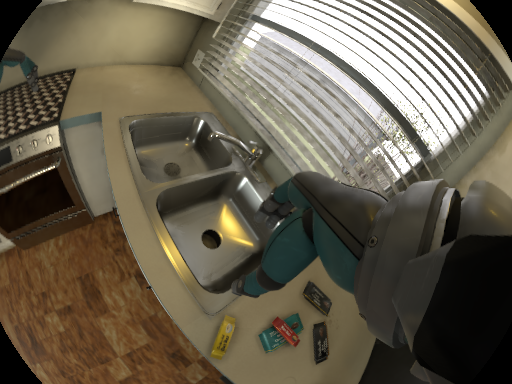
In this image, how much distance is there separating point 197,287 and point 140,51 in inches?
55.97

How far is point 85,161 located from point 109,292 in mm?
865

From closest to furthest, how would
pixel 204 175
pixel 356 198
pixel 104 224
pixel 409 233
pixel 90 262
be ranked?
1. pixel 409 233
2. pixel 356 198
3. pixel 204 175
4. pixel 90 262
5. pixel 104 224

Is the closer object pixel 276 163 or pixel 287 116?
pixel 287 116

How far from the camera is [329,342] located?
435 mm

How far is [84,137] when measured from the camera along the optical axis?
1.629ft

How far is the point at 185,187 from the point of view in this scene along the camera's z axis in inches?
21.32

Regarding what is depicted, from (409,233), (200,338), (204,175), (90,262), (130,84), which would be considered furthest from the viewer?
(90,262)

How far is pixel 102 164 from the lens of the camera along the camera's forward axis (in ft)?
2.293

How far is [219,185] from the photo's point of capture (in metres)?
0.706

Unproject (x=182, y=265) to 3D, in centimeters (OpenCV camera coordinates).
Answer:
(-18.8, 18.8, 38.7)

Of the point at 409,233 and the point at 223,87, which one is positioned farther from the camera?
the point at 223,87

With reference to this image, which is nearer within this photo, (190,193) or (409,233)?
(409,233)

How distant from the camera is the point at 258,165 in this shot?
80.5 centimetres

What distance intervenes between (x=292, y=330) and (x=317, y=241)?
505 millimetres

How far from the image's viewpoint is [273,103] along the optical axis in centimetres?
63.5

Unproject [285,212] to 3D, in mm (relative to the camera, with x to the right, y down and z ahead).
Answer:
(35, 24, 200)

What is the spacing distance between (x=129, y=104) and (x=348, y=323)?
54.93 inches

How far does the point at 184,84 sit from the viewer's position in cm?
91.6

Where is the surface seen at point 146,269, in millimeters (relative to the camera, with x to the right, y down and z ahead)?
(-265, 188, 331)

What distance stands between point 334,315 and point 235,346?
0.434 metres

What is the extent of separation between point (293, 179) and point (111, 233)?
1438mm

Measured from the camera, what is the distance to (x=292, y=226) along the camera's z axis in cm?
8.8
